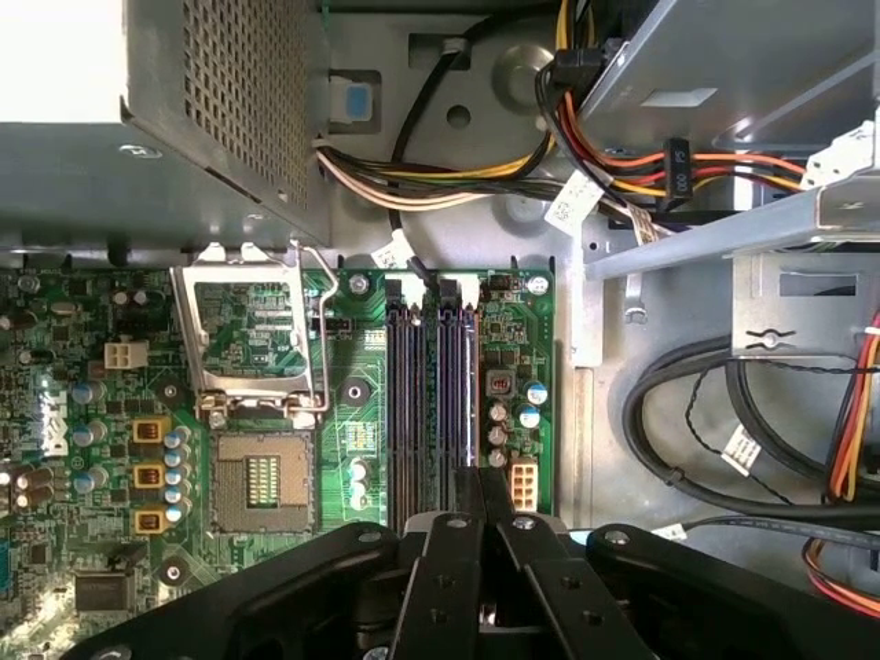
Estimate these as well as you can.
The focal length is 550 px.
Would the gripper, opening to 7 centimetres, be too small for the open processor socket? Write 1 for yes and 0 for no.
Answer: 0
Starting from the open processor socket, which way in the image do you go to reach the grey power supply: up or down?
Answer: Up.
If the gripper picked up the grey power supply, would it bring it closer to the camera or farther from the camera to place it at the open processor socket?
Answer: Farther.
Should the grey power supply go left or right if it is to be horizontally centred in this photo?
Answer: Right.
